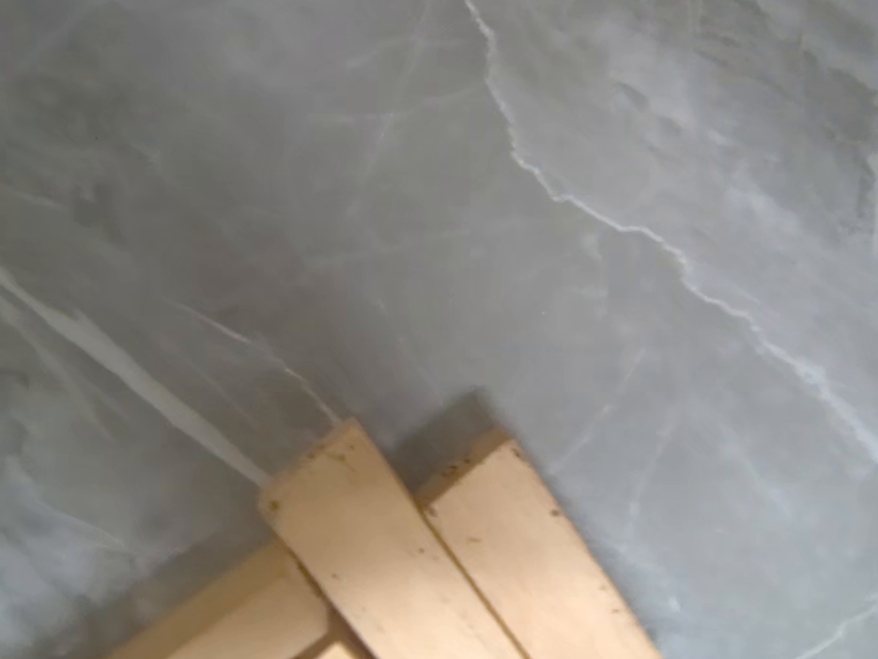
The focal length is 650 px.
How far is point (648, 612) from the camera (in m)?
0.169
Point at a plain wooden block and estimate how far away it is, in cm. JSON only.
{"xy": [337, 507], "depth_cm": 13.4}
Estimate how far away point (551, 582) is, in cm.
14.7
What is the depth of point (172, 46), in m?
0.129
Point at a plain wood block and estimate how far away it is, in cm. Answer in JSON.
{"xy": [492, 511], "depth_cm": 14.2}
